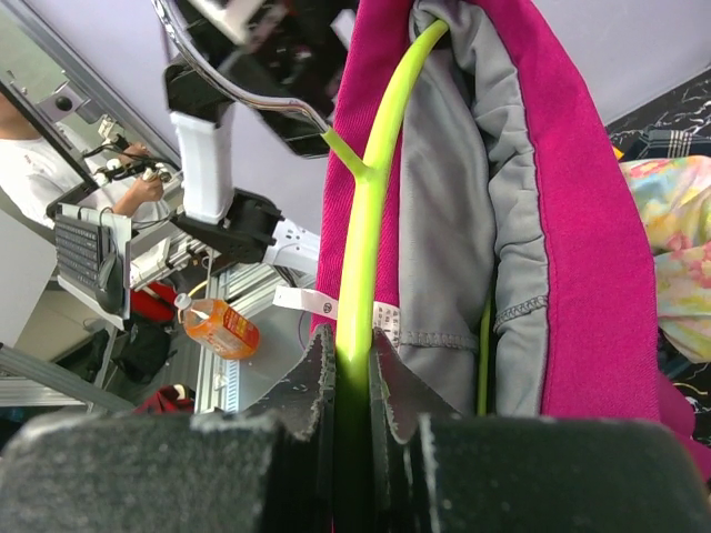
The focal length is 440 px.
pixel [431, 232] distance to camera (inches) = 8
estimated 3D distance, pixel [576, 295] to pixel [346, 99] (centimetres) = 13
